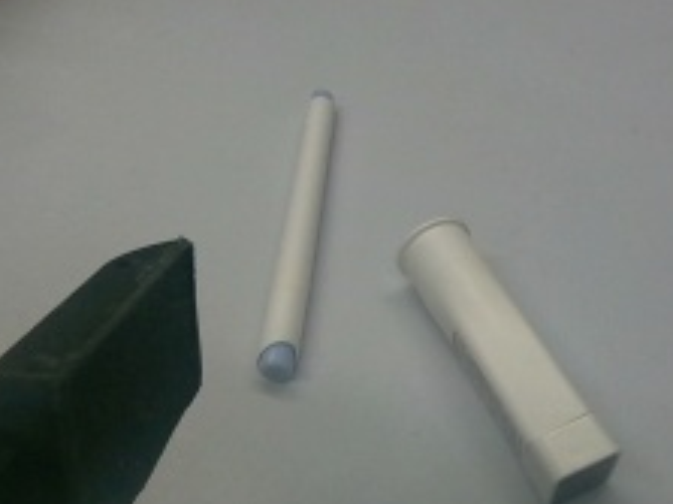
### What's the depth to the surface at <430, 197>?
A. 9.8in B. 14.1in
A

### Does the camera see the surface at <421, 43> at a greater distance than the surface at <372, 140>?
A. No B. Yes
B

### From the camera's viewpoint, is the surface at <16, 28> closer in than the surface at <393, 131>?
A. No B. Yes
A

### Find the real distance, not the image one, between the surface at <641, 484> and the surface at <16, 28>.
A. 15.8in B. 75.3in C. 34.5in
A

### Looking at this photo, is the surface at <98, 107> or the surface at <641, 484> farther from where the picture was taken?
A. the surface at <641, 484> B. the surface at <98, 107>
B

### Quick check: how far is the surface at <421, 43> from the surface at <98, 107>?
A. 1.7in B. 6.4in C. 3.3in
B

